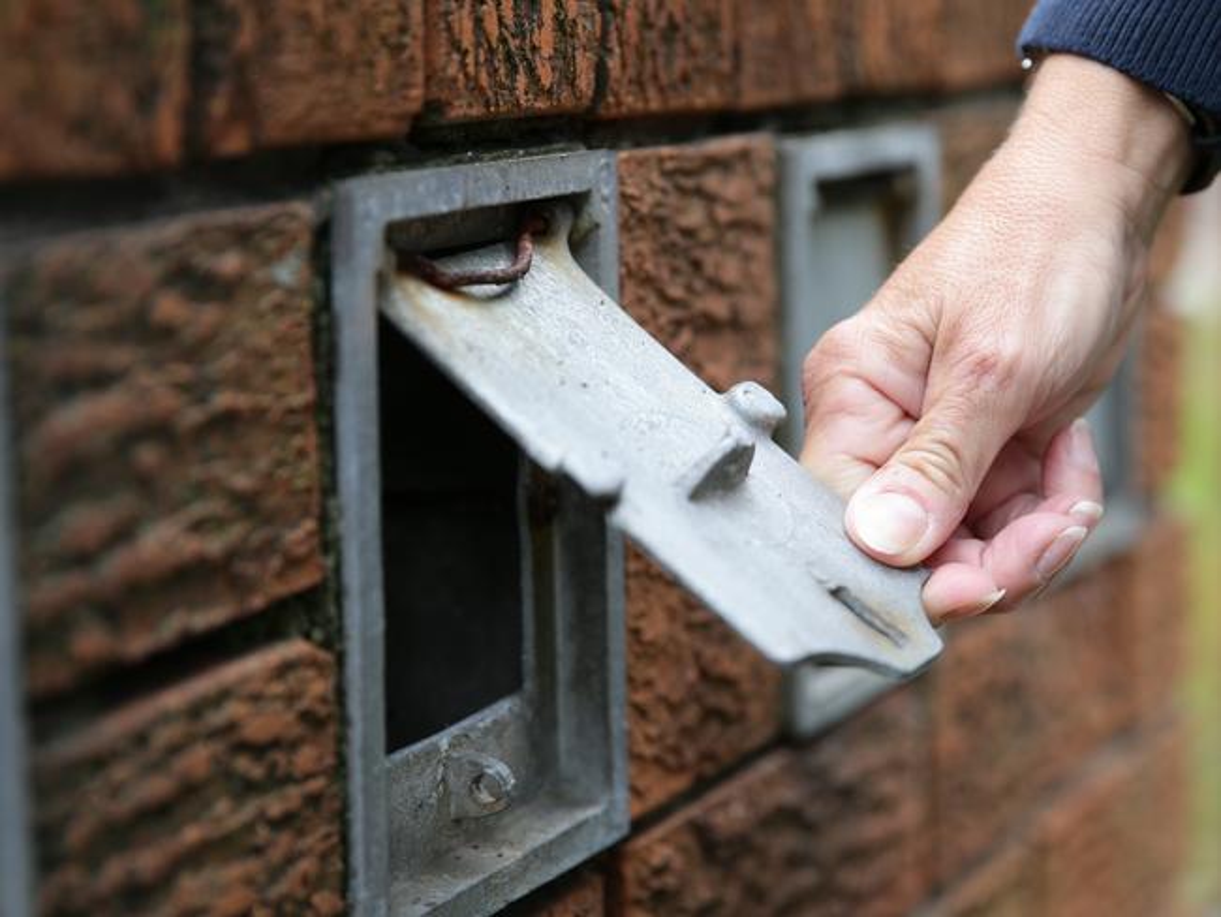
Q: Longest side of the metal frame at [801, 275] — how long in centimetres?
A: 18.0
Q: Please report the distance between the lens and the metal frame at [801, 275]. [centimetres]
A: 86.1
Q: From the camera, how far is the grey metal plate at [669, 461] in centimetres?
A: 64.2
